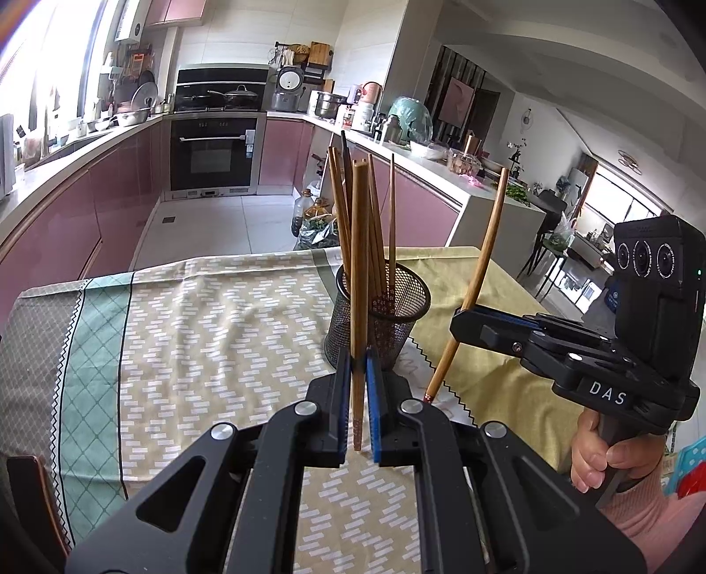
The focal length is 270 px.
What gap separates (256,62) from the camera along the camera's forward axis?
183.2 cm

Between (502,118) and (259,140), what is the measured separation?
12.913 ft

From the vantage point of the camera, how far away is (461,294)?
43.5cm

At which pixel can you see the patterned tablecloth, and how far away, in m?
(212, 318), 0.282 m

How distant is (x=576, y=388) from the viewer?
0.08 meters

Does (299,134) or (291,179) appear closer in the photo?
(299,134)

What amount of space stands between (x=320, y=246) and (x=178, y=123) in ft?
5.40

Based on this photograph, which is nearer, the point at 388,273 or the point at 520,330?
the point at 520,330

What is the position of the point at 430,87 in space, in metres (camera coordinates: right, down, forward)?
(0.972, -2.599, 2.775)

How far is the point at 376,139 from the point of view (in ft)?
4.38

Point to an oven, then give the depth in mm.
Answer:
(214, 152), 1875 mm

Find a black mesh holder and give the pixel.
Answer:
(388, 322)

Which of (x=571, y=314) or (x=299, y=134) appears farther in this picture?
(x=571, y=314)

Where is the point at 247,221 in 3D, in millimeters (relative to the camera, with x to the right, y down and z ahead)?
(-824, -483, 1914)

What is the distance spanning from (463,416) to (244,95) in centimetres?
256.5

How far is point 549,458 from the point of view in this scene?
0.694 feet

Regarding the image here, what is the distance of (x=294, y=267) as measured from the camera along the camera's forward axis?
1.266ft

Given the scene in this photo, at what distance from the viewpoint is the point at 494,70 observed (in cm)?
271.7

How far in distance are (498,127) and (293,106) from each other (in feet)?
11.43

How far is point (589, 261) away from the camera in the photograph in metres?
3.34
